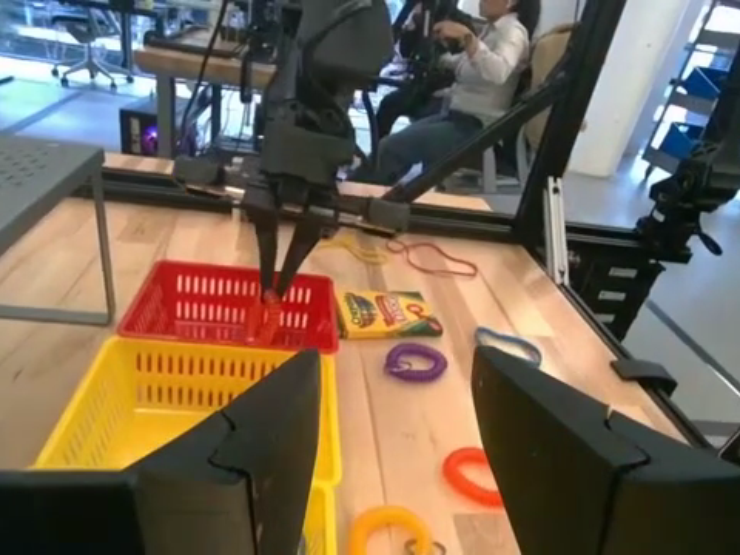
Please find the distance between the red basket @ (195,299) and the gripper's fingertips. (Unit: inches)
14.5 inches
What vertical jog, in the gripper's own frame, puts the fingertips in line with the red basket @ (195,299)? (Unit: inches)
down 4.4 inches
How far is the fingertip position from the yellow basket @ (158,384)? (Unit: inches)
11.3 inches
